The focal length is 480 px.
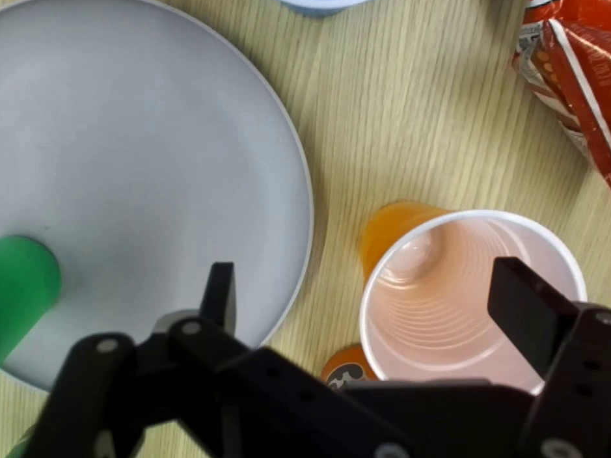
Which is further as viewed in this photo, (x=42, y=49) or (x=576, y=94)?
(x=42, y=49)

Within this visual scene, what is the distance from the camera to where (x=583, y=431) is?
7.7 cm

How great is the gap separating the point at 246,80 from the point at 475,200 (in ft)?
0.541

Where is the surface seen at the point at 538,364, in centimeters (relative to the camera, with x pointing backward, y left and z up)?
(-13.8, -6.5, -3.8)

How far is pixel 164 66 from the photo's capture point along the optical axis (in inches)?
11.35

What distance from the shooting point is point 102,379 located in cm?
9.3

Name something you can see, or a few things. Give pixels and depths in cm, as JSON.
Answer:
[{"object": "flat plate", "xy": [112, 139], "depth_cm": 29.7}]

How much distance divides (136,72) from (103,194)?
0.081 m

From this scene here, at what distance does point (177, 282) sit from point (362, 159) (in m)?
0.148

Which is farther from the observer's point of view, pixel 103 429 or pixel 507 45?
pixel 507 45

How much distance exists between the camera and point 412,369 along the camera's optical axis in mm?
242

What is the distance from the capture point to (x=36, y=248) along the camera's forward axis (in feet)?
0.981

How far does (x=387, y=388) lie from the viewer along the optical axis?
0.098 meters

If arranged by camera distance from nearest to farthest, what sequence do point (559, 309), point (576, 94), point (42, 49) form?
point (559, 309), point (576, 94), point (42, 49)

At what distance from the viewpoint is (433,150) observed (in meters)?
0.310

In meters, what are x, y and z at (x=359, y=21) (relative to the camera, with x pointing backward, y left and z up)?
(-0.292, -0.032, 0.125)

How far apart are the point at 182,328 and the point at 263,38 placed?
0.227 meters

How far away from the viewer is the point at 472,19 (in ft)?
0.965
